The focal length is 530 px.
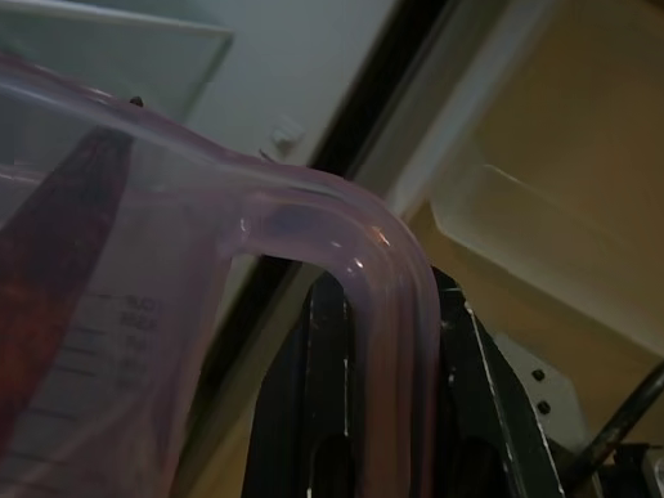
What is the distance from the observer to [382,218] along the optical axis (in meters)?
0.088

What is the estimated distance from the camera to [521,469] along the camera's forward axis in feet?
0.203

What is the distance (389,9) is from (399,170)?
0.125m

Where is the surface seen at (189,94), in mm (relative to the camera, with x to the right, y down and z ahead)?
(-133, -144, 487)

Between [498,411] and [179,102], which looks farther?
[179,102]

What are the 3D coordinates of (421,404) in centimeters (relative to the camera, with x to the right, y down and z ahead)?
(1.3, 2.2, 7.6)

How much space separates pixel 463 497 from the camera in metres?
0.068

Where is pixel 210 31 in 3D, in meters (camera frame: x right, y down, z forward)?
(-0.107, -0.191, 0.455)

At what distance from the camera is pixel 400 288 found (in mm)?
83

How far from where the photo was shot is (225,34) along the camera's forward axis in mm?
456

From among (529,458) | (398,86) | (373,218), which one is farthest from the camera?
(398,86)

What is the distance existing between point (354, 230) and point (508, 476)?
0.043 metres

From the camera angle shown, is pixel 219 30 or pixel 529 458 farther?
pixel 219 30

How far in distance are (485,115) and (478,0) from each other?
8.4cm

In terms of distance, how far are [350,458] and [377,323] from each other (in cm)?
2.1

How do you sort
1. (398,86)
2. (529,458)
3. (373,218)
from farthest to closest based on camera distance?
(398,86)
(373,218)
(529,458)

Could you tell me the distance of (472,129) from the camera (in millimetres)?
402

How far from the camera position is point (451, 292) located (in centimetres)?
8.3

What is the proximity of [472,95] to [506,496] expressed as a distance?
37.7 cm

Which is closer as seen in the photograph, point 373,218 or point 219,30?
point 373,218

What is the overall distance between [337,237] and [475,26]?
34.3 centimetres

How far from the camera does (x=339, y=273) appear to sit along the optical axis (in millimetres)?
88

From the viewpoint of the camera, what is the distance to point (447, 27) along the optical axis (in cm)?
37.8
